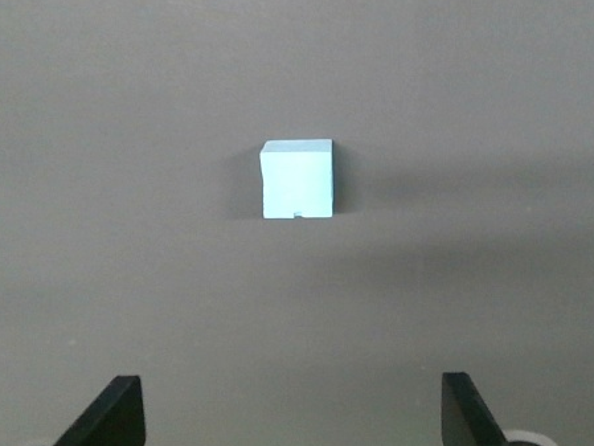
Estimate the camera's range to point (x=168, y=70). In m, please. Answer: Approx. 0.480 metres.
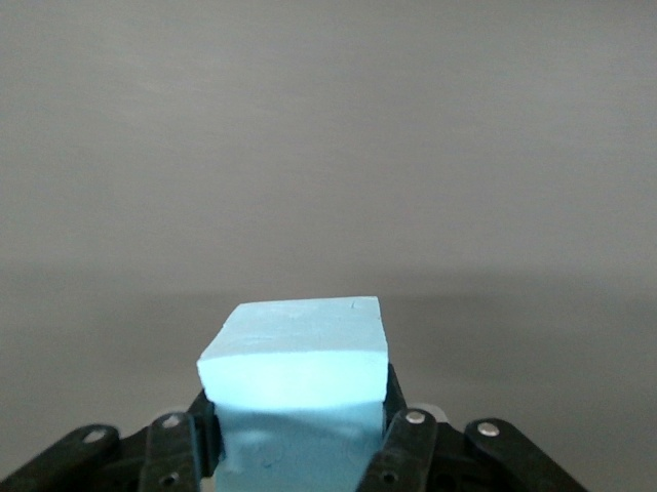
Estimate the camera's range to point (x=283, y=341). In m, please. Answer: Approx. 0.134 metres.
